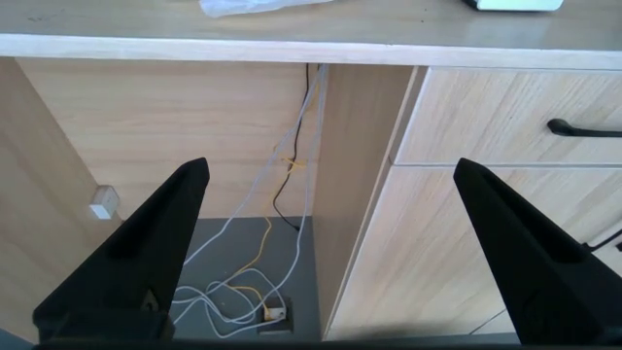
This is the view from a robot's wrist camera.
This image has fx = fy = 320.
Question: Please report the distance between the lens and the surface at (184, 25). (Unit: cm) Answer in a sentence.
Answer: The surface at (184, 25) sits 26.2 centimeters from the camera.

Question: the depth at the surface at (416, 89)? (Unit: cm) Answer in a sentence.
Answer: The range from the camera to the surface at (416, 89) is 30.3 centimeters.

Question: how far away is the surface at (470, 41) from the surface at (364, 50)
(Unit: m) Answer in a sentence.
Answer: The vector from the surface at (364, 50) to the surface at (470, 41) has a length of 0.093 meters.

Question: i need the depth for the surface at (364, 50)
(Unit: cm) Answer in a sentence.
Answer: The camera sees the surface at (364, 50) at a depth of 26.4 centimeters.

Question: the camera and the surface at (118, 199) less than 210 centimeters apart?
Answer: yep

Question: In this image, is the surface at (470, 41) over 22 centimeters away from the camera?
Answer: yep

